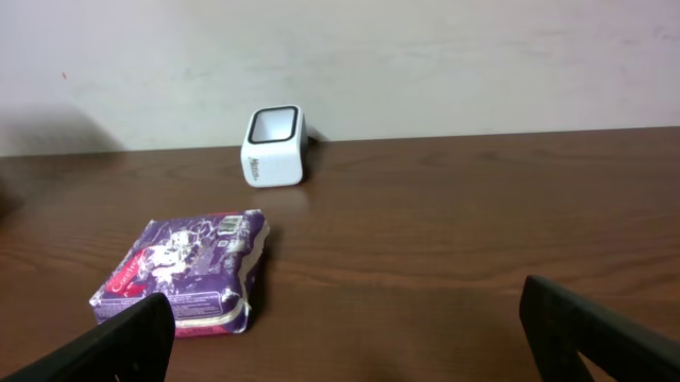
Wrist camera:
Question: If the camera were focused on the white barcode scanner located at (x=274, y=142), would switching to the purple pack located at (x=192, y=259) mean focusing farther away?
1: yes 2: no
Answer: 2

Question: If the purple pack located at (x=192, y=259) and the white barcode scanner located at (x=274, y=142) were towed in a line straight toward the camera, would the white barcode scanner located at (x=274, y=142) be in front?
1: no 2: yes
Answer: 1

